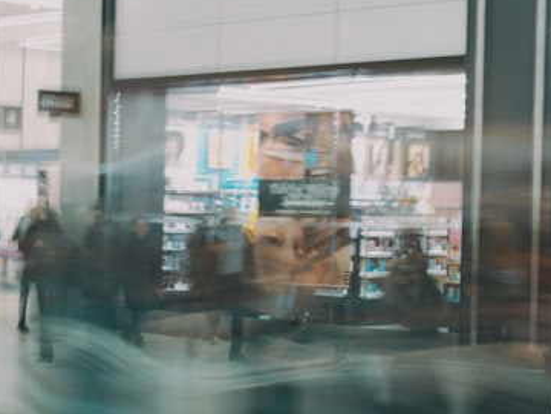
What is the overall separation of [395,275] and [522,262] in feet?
1.27

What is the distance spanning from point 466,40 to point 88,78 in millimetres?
5753

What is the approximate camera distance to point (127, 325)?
4008mm

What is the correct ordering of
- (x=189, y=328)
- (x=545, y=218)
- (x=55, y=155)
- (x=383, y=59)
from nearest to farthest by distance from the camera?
(x=189, y=328) → (x=545, y=218) → (x=383, y=59) → (x=55, y=155)

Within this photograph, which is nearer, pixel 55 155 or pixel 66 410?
pixel 66 410

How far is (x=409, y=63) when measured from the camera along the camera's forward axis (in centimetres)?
1494

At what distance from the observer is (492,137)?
4388mm

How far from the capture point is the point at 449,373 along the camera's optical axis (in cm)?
356

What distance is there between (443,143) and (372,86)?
1.14m

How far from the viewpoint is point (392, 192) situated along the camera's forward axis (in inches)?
610

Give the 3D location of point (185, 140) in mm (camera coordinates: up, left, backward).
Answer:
(837, 1128, -17132)

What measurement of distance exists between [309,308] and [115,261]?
2.07ft

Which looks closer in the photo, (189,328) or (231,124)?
(189,328)

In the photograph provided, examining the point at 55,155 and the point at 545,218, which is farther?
the point at 55,155

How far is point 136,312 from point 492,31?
423 inches

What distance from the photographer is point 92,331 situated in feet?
13.3

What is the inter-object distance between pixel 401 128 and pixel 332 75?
3.68 ft

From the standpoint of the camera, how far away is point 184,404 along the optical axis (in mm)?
3910

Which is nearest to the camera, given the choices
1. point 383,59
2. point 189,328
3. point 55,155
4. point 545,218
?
point 189,328

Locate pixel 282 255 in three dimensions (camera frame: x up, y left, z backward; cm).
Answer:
(-14, -2, -391)

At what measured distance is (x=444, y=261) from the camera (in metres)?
14.5

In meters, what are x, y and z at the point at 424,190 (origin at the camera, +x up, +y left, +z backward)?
(0.17, -1.62, -15.17)

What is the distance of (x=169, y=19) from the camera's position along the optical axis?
17.2m
